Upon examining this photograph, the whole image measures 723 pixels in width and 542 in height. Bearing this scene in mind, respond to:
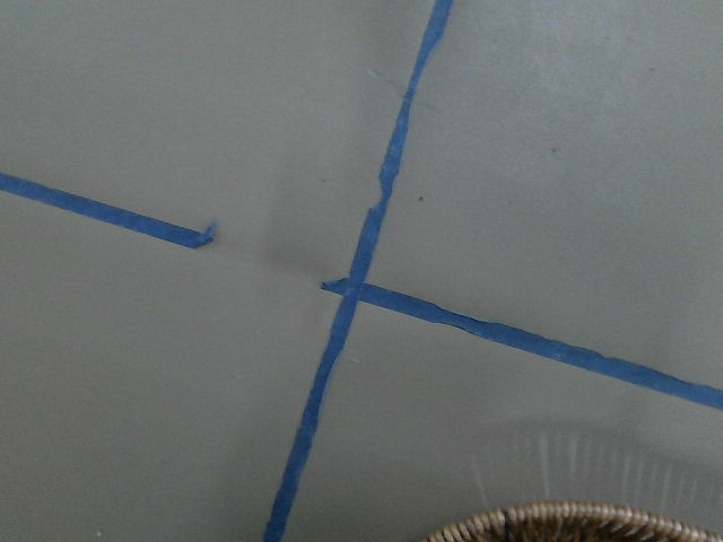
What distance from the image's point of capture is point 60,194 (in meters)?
0.31

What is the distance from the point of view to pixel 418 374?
0.28m

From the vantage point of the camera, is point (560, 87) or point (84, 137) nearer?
point (560, 87)

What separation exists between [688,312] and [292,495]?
0.23 meters

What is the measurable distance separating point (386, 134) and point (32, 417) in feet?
0.85

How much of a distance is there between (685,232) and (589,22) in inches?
4.78

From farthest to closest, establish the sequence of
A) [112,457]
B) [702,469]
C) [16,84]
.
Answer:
[16,84] > [112,457] > [702,469]

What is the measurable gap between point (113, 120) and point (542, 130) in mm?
244

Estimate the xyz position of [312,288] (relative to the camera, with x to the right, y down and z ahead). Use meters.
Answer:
(-0.028, 0.011, 0.285)

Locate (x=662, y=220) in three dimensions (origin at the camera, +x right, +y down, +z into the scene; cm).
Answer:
(15.3, -2.5, 26.7)

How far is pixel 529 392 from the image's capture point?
0.27 m

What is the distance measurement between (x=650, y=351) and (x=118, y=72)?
332mm

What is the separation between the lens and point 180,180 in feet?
0.98

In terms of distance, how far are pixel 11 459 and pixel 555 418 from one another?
304 mm

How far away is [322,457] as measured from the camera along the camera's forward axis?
0.916 feet

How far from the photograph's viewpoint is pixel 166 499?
0.944ft

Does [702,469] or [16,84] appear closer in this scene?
[702,469]

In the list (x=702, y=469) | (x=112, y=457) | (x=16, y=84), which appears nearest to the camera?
(x=702, y=469)

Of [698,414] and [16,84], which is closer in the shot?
[698,414]

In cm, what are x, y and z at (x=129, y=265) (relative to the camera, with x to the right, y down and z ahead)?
(-13.4, -0.2, 29.9)

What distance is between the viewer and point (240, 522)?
0.28m

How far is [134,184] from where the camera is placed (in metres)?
0.30

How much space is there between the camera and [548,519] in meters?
0.23
